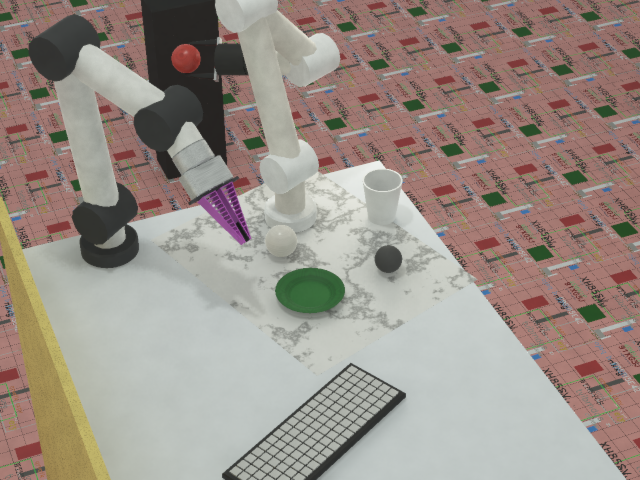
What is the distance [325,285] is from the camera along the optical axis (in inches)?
109.82

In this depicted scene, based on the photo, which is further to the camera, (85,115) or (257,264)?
(257,264)

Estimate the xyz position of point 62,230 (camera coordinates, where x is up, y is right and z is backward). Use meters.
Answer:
(0.029, -0.787, -4.216)

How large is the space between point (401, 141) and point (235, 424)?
2220mm

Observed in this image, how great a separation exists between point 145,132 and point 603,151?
7.446ft

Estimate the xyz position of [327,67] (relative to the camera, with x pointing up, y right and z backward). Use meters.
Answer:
(0.361, 0.016, -2.884)

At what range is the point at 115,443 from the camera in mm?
2463

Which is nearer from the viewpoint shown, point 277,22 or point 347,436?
point 347,436

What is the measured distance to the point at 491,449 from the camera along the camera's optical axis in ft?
8.01

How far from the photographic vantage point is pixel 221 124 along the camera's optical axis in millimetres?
4366

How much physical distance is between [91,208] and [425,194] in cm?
176.6

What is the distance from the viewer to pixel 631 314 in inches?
153.15

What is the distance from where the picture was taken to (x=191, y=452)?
8.018ft

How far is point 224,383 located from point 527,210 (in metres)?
1.92

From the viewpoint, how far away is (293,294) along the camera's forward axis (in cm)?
277.0

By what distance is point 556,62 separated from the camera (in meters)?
4.96

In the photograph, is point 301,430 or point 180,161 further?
point 180,161

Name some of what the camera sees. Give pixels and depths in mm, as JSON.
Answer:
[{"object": "cup", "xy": [382, 195], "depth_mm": 2887}, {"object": "plate", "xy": [310, 290], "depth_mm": 2779}]
